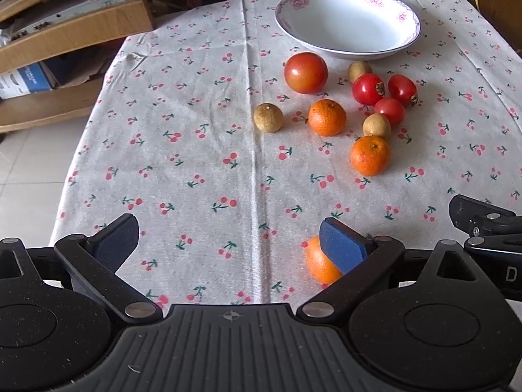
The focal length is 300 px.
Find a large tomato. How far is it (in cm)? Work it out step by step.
Location: (307, 70)
Edges: (284, 72), (328, 72)
Apparent size = 328 - 284 = 44 px
True size ≈ 4.2 cm
Distance from the camera = focal length × true size / apparent size = 300 × 4.2 / 44 = 28.6 cm
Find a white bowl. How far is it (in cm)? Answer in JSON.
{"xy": [353, 22], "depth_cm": 35.8}
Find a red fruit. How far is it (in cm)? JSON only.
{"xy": [367, 86], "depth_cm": 25.0}
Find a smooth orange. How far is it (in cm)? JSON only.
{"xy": [322, 269], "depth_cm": 16.9}
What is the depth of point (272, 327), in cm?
5.5
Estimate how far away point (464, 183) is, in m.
0.201
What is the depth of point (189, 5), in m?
0.486
